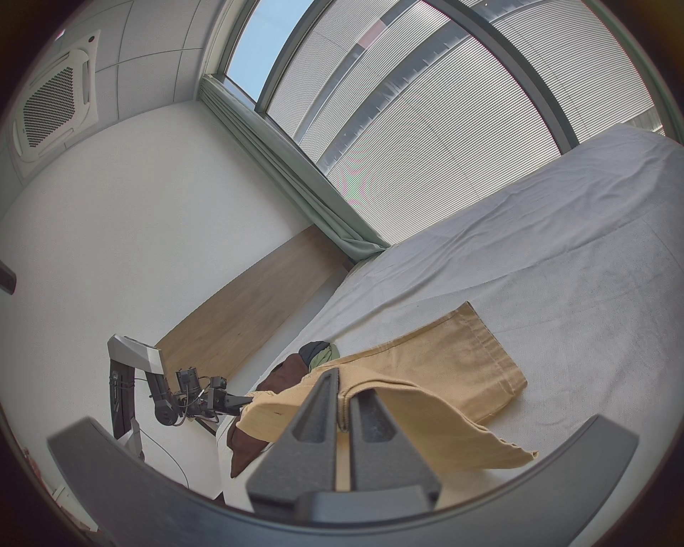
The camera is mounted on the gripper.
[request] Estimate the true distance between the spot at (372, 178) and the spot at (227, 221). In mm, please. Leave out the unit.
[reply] 992
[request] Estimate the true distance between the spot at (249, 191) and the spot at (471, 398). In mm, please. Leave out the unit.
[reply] 1576
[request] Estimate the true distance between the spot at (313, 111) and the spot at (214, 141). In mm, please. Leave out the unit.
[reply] 916
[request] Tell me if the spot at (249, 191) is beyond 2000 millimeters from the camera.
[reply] nope
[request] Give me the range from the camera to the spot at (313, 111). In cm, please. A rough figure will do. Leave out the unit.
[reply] 102
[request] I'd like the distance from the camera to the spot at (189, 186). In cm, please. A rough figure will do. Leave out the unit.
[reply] 99
